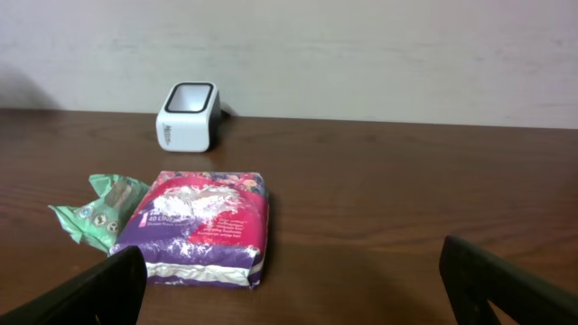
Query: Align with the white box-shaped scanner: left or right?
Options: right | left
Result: left
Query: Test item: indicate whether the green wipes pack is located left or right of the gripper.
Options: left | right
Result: left
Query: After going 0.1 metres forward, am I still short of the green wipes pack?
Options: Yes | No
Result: Yes
